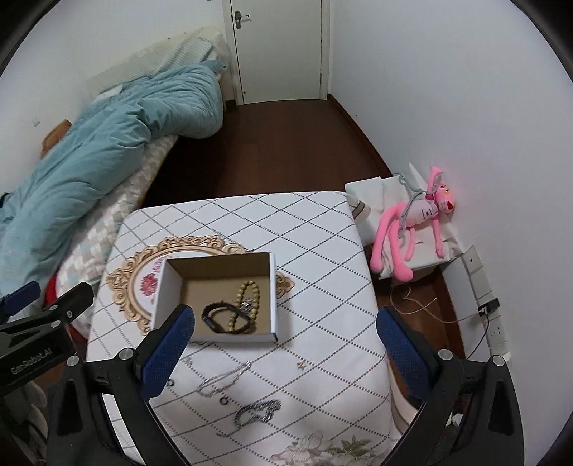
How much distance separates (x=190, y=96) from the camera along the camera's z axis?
0.892 meters

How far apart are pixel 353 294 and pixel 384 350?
4.29 inches

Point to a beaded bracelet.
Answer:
(247, 298)

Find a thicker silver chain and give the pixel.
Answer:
(256, 410)

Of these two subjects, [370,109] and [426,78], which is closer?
[426,78]

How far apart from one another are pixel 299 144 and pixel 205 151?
2.158 feet

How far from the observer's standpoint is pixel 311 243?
0.411 metres

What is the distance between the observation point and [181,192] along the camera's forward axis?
1.164m

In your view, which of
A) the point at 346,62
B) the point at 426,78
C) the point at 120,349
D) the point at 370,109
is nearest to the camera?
the point at 120,349

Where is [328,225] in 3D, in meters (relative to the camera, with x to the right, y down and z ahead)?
(0.085, -0.036, 0.433)

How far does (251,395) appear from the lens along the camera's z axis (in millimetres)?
265

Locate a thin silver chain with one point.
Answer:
[222,378]

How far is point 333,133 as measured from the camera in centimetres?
147.1

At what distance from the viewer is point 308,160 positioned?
4.169 feet

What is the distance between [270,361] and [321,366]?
76mm

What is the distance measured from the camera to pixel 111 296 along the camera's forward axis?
13.87 inches

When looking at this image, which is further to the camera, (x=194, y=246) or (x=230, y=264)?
(x=194, y=246)

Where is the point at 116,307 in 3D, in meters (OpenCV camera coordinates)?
(-0.343, 0.129, 0.340)

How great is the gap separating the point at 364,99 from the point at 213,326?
4.982ft

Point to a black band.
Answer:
(218,315)

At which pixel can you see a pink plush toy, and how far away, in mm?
(412, 226), 718 mm

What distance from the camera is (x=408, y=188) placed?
0.782 m

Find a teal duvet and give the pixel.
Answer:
(100,143)
